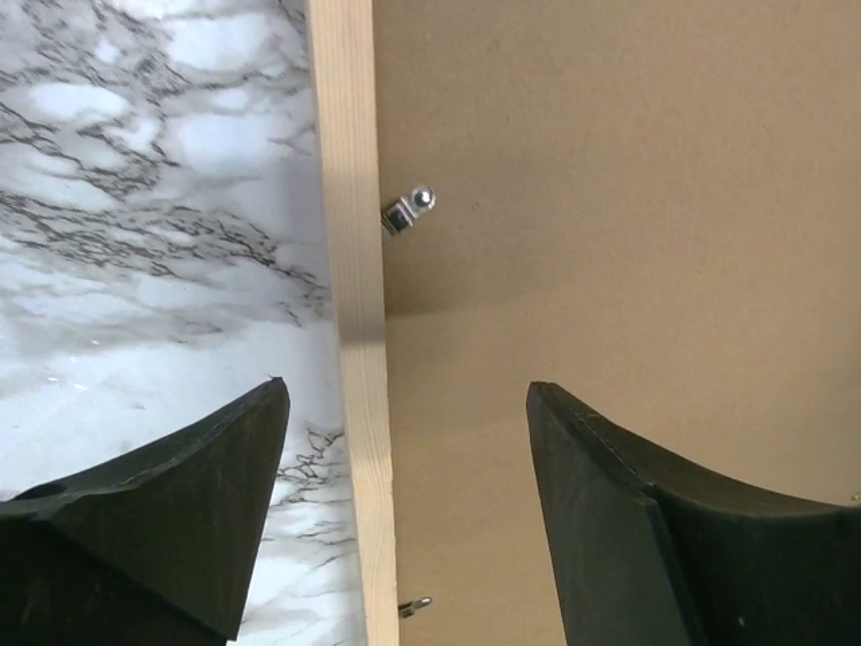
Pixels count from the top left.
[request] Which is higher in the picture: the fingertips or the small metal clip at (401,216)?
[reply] the small metal clip at (401,216)
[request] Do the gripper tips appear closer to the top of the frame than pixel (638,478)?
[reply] yes
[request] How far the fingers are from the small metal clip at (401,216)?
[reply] 0.055 metres
